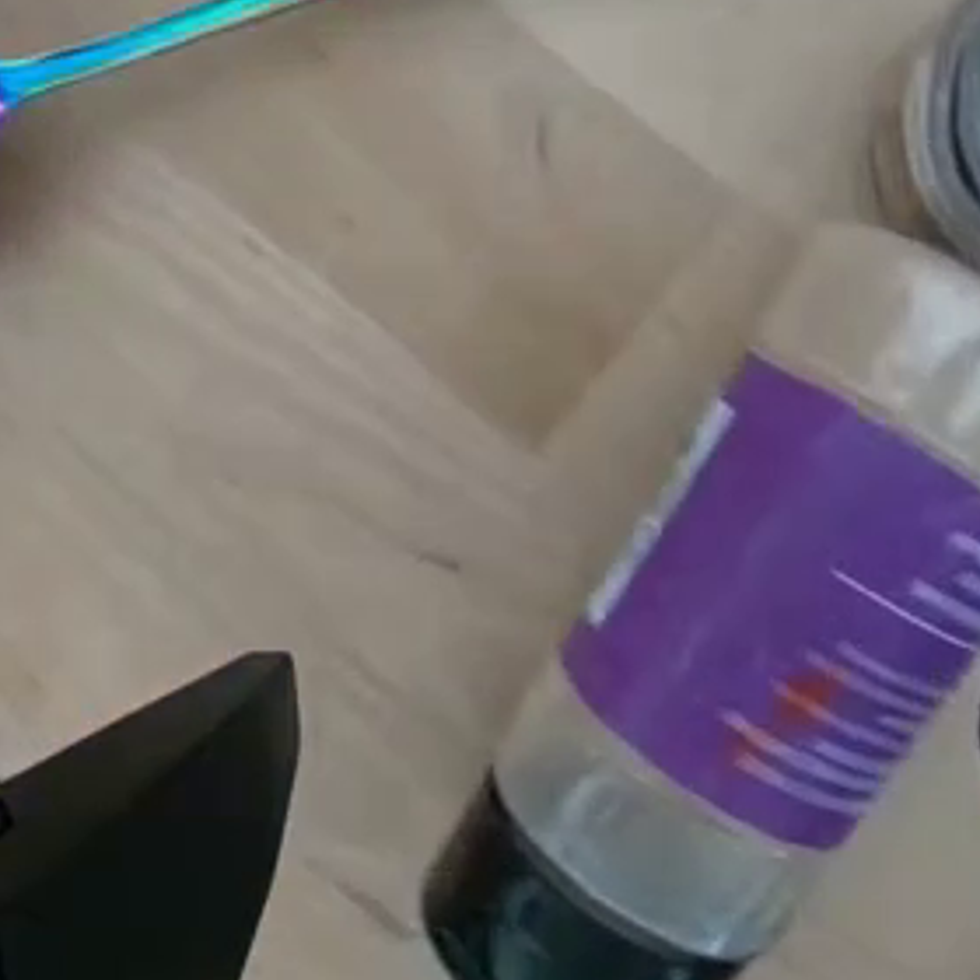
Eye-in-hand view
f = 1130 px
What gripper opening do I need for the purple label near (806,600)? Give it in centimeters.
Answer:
4.1 centimeters
